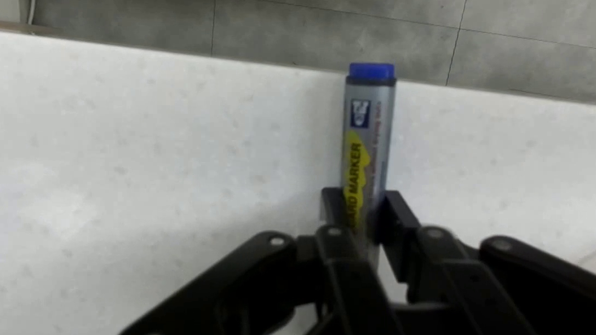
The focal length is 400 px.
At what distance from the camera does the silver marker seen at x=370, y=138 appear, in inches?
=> 5.9 in.
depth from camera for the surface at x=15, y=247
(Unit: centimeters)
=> 17.4 cm.
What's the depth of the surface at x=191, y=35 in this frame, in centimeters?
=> 98.9 cm.
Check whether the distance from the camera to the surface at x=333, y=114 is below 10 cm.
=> Nope.
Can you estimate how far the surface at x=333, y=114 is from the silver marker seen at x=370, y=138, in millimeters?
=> 22 mm.
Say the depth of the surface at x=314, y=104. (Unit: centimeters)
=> 16.4 cm.
